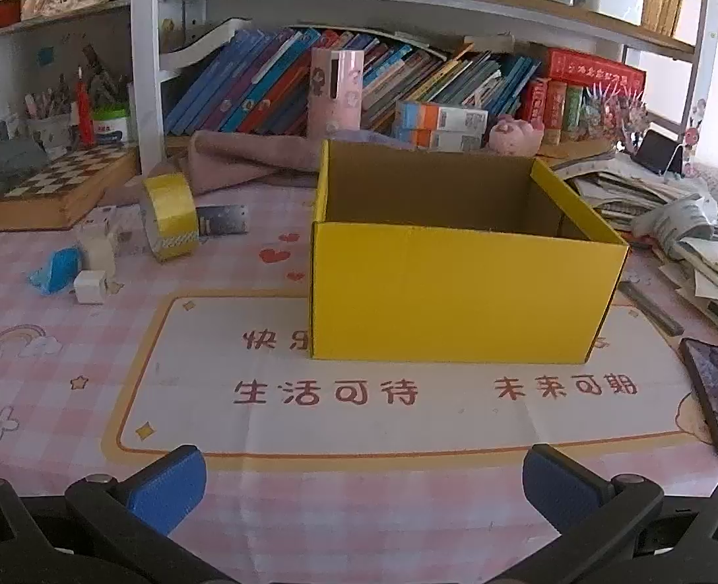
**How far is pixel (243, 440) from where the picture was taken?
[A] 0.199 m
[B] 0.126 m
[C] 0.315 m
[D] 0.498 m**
C

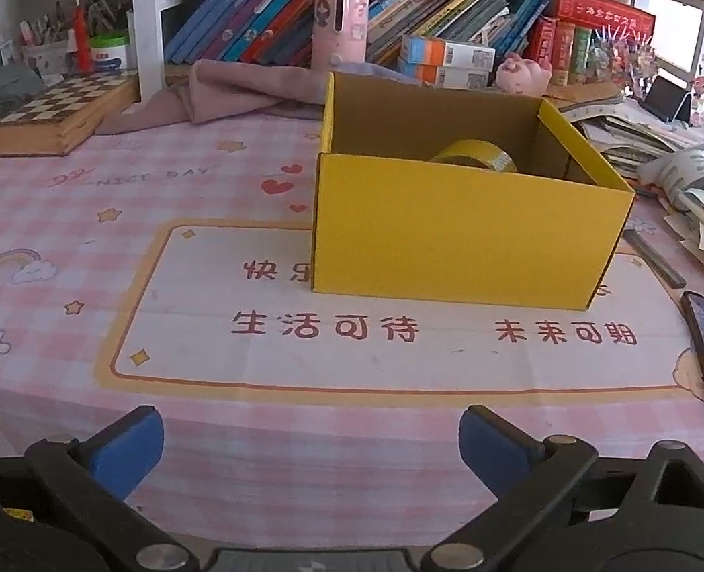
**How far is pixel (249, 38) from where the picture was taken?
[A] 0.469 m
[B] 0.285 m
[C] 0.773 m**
C

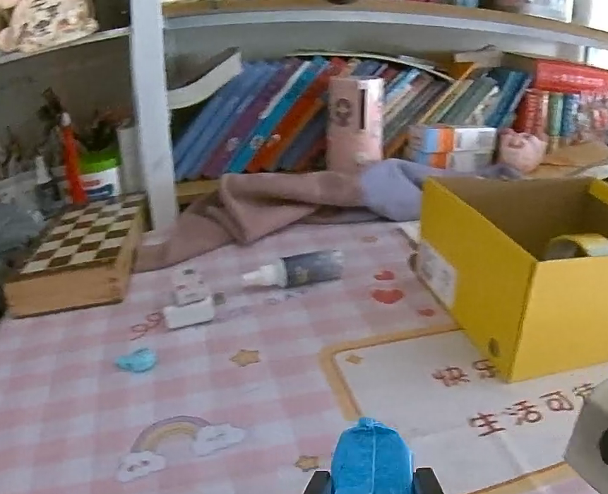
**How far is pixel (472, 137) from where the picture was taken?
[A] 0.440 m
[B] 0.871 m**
B

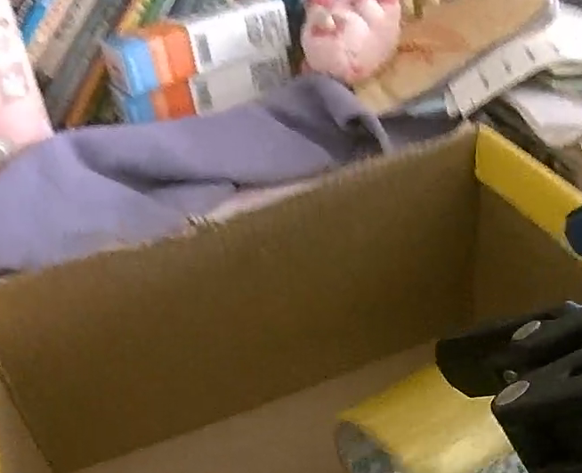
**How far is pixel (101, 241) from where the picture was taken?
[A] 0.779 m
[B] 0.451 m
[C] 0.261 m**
B

